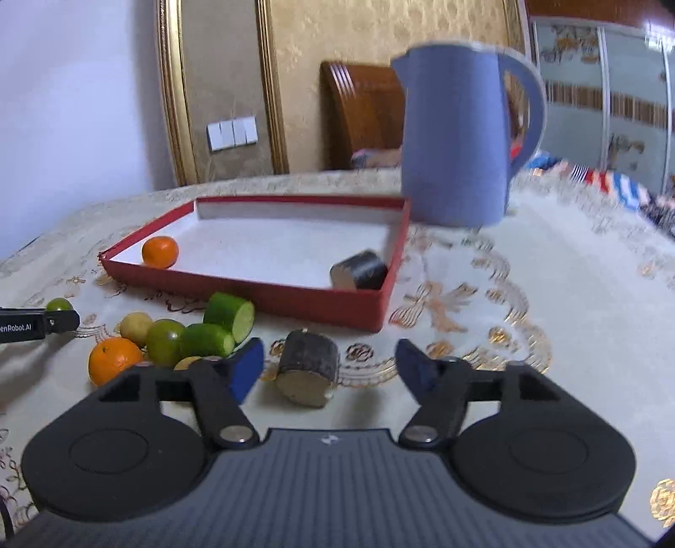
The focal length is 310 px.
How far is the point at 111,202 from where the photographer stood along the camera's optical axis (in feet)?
2.32

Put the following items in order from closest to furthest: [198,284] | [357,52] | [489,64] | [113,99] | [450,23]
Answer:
[198,284] < [489,64] < [113,99] < [357,52] < [450,23]

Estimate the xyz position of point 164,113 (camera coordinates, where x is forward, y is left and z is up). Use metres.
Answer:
(0.817, 0.528, 0.496)

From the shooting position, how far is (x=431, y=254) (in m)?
0.31

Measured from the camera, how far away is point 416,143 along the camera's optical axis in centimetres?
36.2

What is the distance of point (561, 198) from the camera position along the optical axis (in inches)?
17.55

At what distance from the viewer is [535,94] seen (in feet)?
0.97

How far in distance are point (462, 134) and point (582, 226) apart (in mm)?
232

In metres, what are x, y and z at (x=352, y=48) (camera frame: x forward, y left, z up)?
(1.155, -0.104, 0.984)

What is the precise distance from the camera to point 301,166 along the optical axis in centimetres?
121.4

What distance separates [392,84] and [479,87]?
116.8 cm

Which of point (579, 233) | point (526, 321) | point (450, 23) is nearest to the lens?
point (526, 321)

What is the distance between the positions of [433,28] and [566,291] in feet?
6.08

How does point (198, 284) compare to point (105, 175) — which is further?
point (105, 175)

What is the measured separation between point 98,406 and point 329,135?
4.370 ft

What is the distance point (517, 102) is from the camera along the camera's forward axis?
207.1 centimetres

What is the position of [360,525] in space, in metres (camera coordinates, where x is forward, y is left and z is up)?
(0.035, -0.005, -0.038)

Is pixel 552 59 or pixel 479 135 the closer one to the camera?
pixel 479 135

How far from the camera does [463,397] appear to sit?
69mm

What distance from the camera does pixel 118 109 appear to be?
780mm

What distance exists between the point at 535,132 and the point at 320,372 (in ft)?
1.32

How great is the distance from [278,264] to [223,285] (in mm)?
82

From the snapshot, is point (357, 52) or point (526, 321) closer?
point (526, 321)
